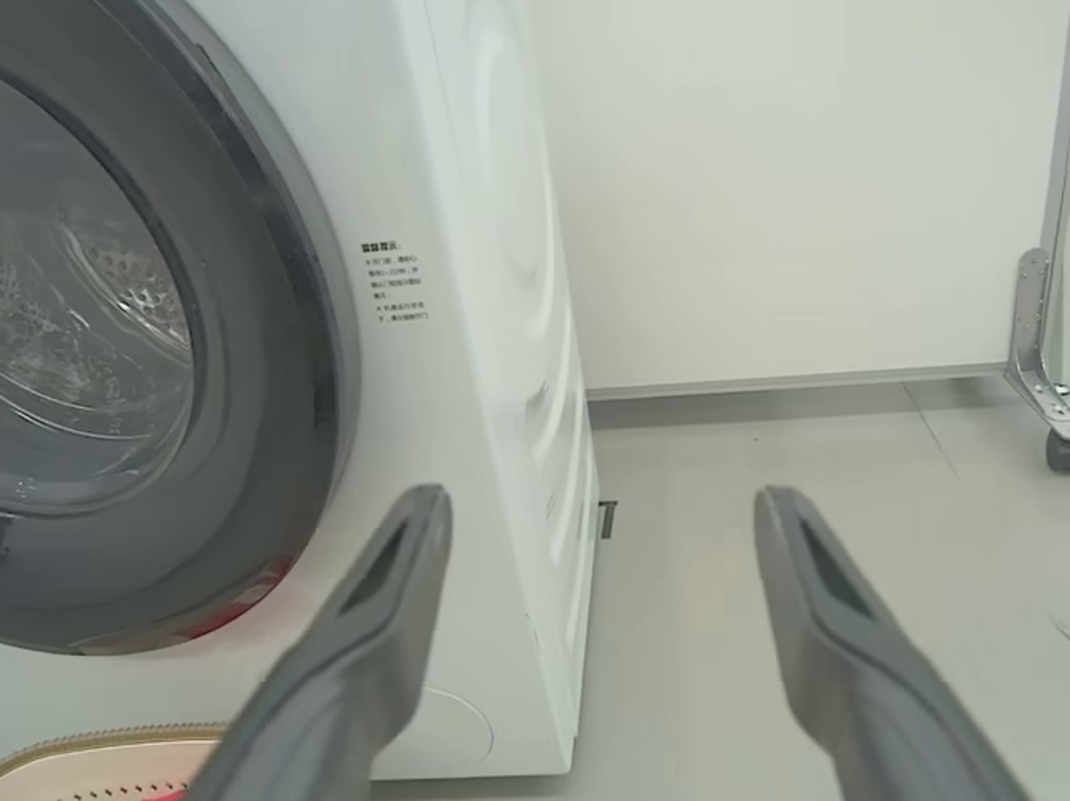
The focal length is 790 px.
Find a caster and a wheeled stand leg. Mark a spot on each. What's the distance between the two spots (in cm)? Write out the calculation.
Caster: pixel (1064, 452), depth ~ 89.1 cm
Wheeled stand leg: pixel (1043, 393), depth ~ 95.9 cm
Gap across the image ~ 7.3 cm
Depth gap = 95.9 - 89.1 = 6.8 cm
Distance = sqrt(gap across the image**2 + depth gap**2) = sqrt(7.3**2 + 6.8**2) = 10.0 cm
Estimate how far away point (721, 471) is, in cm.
101.4
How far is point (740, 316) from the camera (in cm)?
102.3
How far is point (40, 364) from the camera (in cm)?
51.1
